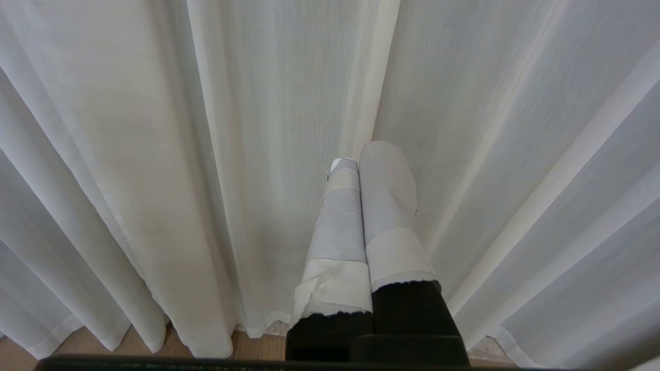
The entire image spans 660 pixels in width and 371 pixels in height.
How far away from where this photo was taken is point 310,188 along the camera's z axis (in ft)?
2.978

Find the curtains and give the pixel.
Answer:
[154,154]
